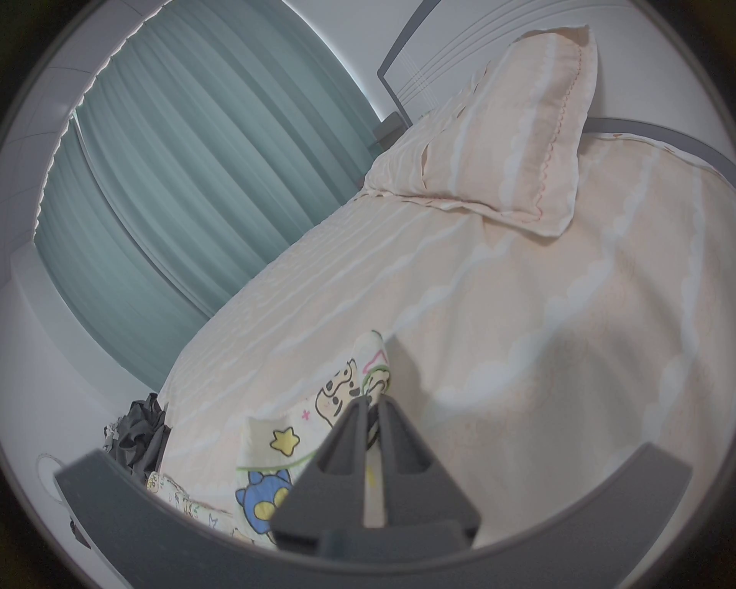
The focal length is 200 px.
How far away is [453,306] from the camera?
0.134 m

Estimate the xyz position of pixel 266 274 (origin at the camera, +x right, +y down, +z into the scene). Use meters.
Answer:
(-0.405, -0.079, 0.741)

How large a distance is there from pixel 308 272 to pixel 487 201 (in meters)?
0.333

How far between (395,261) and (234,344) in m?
0.380

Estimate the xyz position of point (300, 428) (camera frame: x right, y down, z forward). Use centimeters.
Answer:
(-4.6, 9.1, 11.6)

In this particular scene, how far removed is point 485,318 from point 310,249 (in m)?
0.525

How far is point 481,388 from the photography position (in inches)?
3.41

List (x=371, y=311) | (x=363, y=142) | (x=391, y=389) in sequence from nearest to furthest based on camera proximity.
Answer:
(x=391, y=389)
(x=371, y=311)
(x=363, y=142)

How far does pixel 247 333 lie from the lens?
0.363 m

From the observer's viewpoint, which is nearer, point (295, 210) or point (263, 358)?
point (263, 358)

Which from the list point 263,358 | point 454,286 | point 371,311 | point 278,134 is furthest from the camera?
point 278,134

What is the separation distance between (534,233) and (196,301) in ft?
5.670

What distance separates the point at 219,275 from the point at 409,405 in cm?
149.4

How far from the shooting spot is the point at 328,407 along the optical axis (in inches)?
4.59

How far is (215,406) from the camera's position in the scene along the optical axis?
232 mm

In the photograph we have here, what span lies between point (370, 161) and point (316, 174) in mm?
373

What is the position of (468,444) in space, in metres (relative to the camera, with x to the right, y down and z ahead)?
(0.046, 0.069, 0.072)

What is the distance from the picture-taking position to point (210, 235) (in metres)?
1.032

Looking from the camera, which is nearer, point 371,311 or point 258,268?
point 371,311

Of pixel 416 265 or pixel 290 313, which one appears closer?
pixel 416 265

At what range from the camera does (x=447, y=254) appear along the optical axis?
17.7cm

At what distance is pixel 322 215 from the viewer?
1.179 m

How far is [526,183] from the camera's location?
14.3cm
